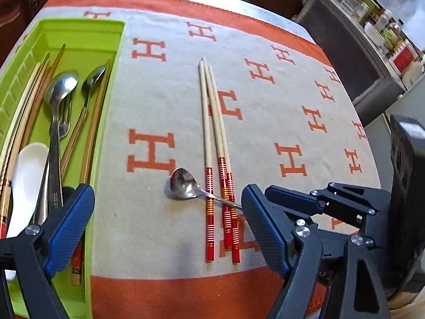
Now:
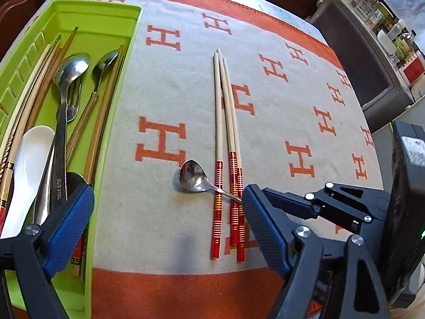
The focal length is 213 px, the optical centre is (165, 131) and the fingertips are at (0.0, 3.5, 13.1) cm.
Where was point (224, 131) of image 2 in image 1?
[212, 137]
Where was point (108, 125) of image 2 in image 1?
[98, 139]
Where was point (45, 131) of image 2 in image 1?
[39, 148]
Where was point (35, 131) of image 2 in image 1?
[30, 148]
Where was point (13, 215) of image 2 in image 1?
[14, 229]
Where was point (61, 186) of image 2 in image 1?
[58, 200]
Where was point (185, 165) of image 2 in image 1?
[175, 173]
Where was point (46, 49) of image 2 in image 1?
[36, 67]
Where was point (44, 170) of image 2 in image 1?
[41, 186]
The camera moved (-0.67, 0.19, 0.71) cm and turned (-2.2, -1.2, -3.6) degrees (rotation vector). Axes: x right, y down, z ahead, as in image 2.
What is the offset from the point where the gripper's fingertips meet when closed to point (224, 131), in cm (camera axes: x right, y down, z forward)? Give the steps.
Same point in image 1: (212, 137)
Lens distortion: small
Without the rotation = (212, 137) rotated by (2.2, 1.2, 3.6) degrees = (216, 132)
Parallax in x = 216 - 224 = -8 px, too small to triangulate
Estimated depth: about 21.9 cm
Right of the camera = (x - centre x) * depth / focal length = (224 - 165) * 21.9 / 213 = 6.1 cm
Down from the camera = (y - centre y) * depth / focal length = (131 - 131) * 21.9 / 213 = 0.0 cm
Offset = (right, down, depth) - fingertips = (6.1, 0.0, 21.9) - (0.0, 3.5, 13.1) = (6.1, -3.5, 8.8) cm
Would closing now pinch that exact spot? no
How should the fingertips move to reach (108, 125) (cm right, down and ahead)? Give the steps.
Same point in image 1: (98, 139)
Lens distortion: small
Without the rotation = (98, 139) rotated by (2.2, 1.2, 3.6) degrees = (103, 127)
Parallax in x = 103 - 108 = -5 px, too small to triangulate
Estimated depth: about 14.3 cm
Right of the camera: about -4.0 cm
Down from the camera: about -0.4 cm
Offset = (right, down, depth) - fingertips = (-4.0, -0.4, 14.3) - (0.0, 3.5, 13.1) = (-4.0, -3.9, 1.2) cm
Would closing now pinch that exact spot? no
